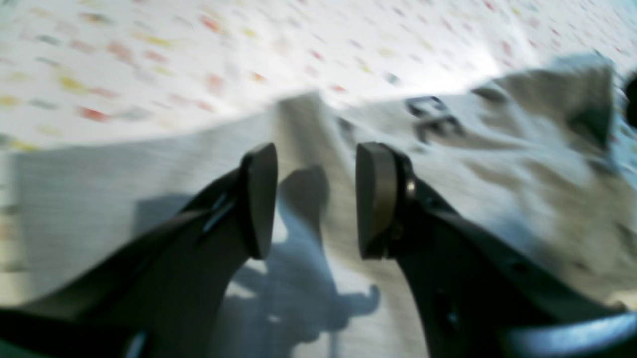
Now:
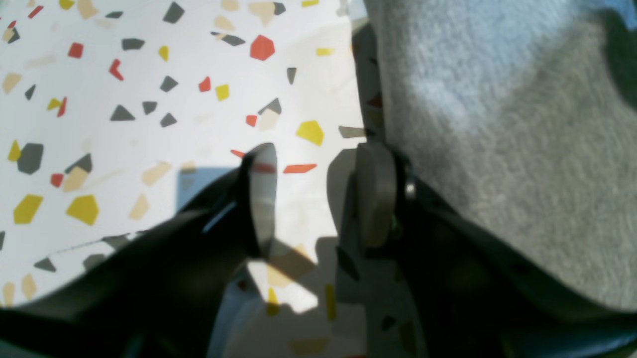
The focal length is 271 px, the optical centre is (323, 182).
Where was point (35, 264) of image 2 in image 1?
out of view
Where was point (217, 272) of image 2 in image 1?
on the gripper
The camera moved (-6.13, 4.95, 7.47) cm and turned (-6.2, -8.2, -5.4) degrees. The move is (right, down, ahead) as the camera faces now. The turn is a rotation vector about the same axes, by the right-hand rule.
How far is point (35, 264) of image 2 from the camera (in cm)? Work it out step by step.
Match in image 1: out of view, so can't triangulate
Depth ≈ 10.3 cm
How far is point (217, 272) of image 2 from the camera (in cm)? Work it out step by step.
Match in image 1: it moves with the camera, so can't triangulate
Depth ≈ 8.0 cm
